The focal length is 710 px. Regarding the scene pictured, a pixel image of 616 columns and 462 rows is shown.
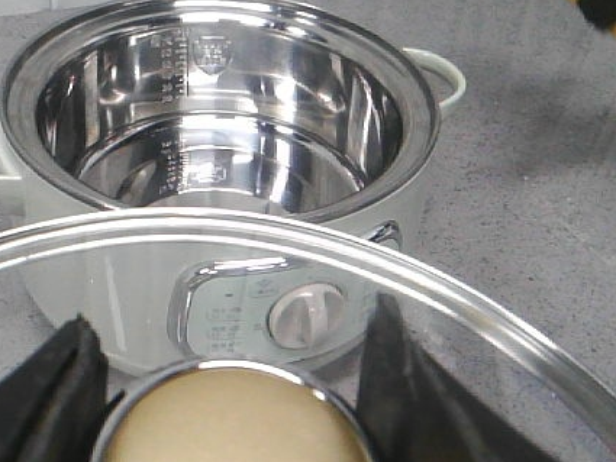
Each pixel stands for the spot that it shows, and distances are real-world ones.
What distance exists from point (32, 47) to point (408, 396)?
357 millimetres

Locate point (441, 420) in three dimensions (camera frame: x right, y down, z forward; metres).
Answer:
(0.017, 0.024, 0.093)

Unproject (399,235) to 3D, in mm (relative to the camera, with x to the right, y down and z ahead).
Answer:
(45, 2, 360)

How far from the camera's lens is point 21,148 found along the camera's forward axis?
0.326 metres

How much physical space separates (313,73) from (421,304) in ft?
1.022

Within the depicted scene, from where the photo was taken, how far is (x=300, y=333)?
0.980ft

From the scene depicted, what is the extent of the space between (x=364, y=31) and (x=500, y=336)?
320 mm

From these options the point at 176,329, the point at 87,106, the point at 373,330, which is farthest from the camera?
the point at 87,106

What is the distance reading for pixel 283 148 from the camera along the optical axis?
49.3 centimetres

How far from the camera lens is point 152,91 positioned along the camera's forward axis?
0.470 meters

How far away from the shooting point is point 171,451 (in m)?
0.094

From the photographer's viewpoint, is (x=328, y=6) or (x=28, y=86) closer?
(x=28, y=86)

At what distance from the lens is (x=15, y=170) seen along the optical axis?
32.9 cm

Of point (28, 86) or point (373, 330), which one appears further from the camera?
point (28, 86)

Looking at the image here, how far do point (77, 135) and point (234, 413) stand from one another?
0.361 m

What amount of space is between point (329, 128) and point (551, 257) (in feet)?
0.597

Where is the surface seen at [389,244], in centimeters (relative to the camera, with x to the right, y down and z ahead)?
(3.9, 0.6, 34.9)

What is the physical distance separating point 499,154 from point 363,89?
0.208 metres

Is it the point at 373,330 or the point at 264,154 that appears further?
the point at 264,154

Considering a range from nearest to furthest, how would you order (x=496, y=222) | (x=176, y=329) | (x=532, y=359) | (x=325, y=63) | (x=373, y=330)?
(x=373, y=330), (x=532, y=359), (x=176, y=329), (x=325, y=63), (x=496, y=222)

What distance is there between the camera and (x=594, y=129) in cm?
64.9

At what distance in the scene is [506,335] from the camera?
0.170 metres

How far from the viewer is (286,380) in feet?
0.342
